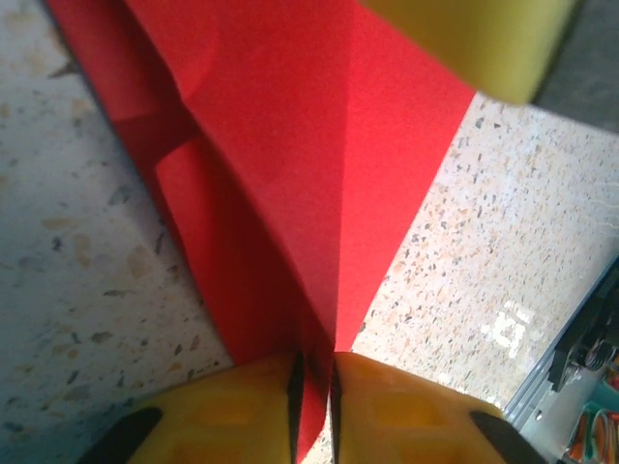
proximity winner point column 420, row 78 vs point column 458, row 422: point column 458, row 422
the paper near column 291, row 145 depth (m): 0.069
distance from camera to point column 288, row 230 (m): 0.075
distance from camera to point column 613, row 152 (m): 0.230
point column 379, row 389 distance from viewpoint (m): 0.070
depth at point column 457, row 410 (m): 0.062
distance from camera to point column 270, row 231 (m): 0.073
